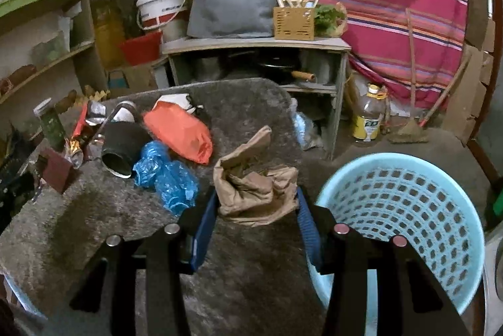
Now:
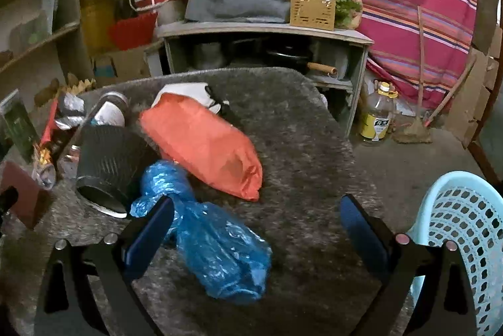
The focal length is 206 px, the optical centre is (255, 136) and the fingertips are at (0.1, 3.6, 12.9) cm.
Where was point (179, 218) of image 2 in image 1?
[158, 168]
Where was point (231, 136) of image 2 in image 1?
[196, 127]
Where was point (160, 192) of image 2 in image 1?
[150, 155]
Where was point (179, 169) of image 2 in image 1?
[163, 145]
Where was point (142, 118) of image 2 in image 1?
[145, 117]
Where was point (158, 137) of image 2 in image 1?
[154, 129]
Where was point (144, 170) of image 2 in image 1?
[144, 145]
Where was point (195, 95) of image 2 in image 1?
[179, 102]
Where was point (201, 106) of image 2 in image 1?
[181, 109]
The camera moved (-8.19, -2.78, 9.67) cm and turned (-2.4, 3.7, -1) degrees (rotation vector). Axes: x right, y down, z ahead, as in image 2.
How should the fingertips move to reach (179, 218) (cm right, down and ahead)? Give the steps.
Same point in image 1: (158, 168)
Lens distortion: significant, but it mostly cancels in the depth
Without the rotation = (158, 168) rotated by (2.4, -3.7, 1) degrees = (141, 158)
Parallax in y = 158 - 218 = -60 px
Pixels from centre = 158 - 136 = 22 px
Depth = (focal length * move down - pixels from centre * move ahead) / parallax = (206 * (-2.78) - 22 * 9.67) / (-60) = (-572.68 - 212.74) / (-60) = -785.42 / (-60) = 13.1 cm
Right of the camera ≈ -5.5 cm
Down from the camera ≈ 5.9 cm
Offset = (right, down, depth) - fingertips = (-5.5, 5.9, 13.1) - (0.1, 3.6, 12.9) = (-5.6, 2.3, 0.2) cm
Between the fingers? no
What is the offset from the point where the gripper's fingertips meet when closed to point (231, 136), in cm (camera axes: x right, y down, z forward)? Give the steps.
Same point in image 1: (196, 127)
Lens distortion: small
Without the rotation = (196, 127) rotated by (2.4, -3.7, 1) degrees = (181, 117)
Parallax in x = 181 - 231 = -50 px
Pixels from centre = 181 - 255 = -74 px
Depth = (focal length * move right - pixels from centre * move ahead) / parallax = (206 * (-8.19) - (-74) * 9.67) / (-50) = (-1687.14 - (-715.58)) / (-50) = -971.56 / (-50) = 19.4 cm
Right of the camera = (x - centre x) * depth / focal length = (231 - 255) * 19.4 / 206 = -2.3 cm
Down from the camera = (y - centre y) * depth / focal length = (136 - 136) * 19.4 / 206 = 0.0 cm
Offset = (right, down, depth) - fingertips = (-2.3, 0.0, 19.4) - (0.1, 3.6, 12.9) = (-2.4, -3.6, 6.5) cm
Between the fingers? no
